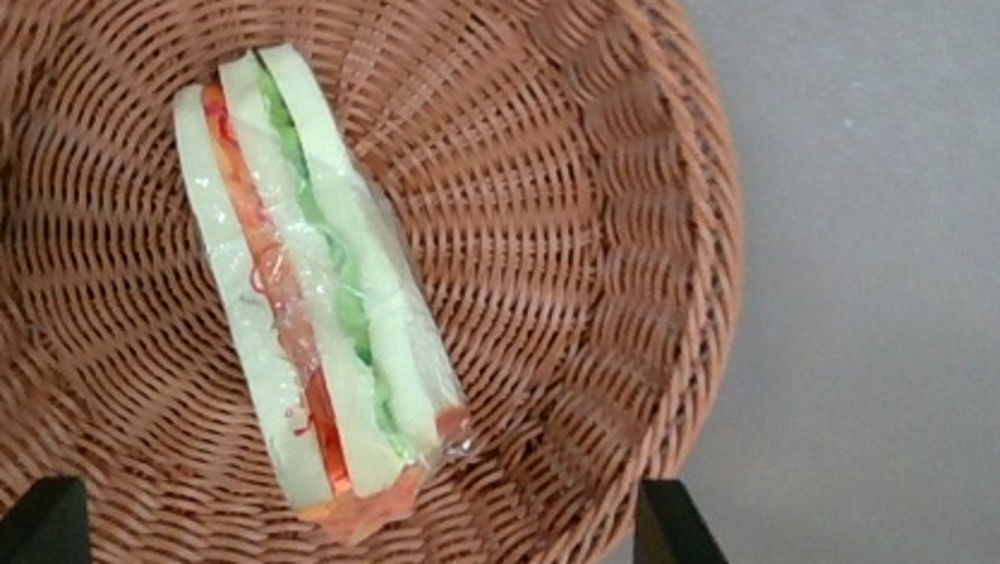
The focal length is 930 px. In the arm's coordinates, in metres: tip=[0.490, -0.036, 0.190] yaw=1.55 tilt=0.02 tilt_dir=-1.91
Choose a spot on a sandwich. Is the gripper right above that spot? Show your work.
Sandwich: pixel (317, 286)
Spot straight below the gripper: (396, 342)
Gap right in the image ≈ -0.021 m
Gap up in the image ≈ 0.014 m
Image right, in the arm's axes = (cos(yaw), sin(yaw)) = (cos(1.55), sin(1.55)) = (0.021, 1.000)
Image up, in the arm's axes = (-sin(yaw), cos(yaw)) = (-1.000, 0.021)
Move = gap right × image right + gap up × image up = -0.021 × (0.021, 1.000) + 0.014 × (-1.000, 0.021) = (-0.014, -0.021) m
New position = tip + move = (0.490, -0.036) + (-0.014, -0.021) = (0.476, -0.057) m
Length of the move = √((-0.014)² + (-0.021)²) = 0.025 m
Lined up (within 0.02 m)? 0.025 ≥ 0.02, so no
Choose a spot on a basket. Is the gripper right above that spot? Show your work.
Basket: pixel (25, 87)
Spot straight below the gripper: (396, 342)
Gap right in the image ≈ -0.135 m
Gap up in the image ≈ 0.065 m
Image right, in the arm's axes = (cos(yaw), sin(yaw)) = (cos(1.55), sin(1.55)) = (0.021, 1.000)
Image up, in the arm's axes = (-sin(yaw), cos(yaw)) = (-1.000, 0.021)
Move = gap right × image right + gap up × image up = -0.135 × (0.021, 1.000) + 0.065 × (-1.000, 0.021) = (-0.068, -0.134) m
New position = tip + move = (0.490, -0.036) + (-0.068, -0.134) = (0.422, -0.170) m
Length of the move = √((-0.068)² + (-0.134)²) = 0.150 m
Lined up (within 0.02 m)? 0.150 ≥ 0.02, so no
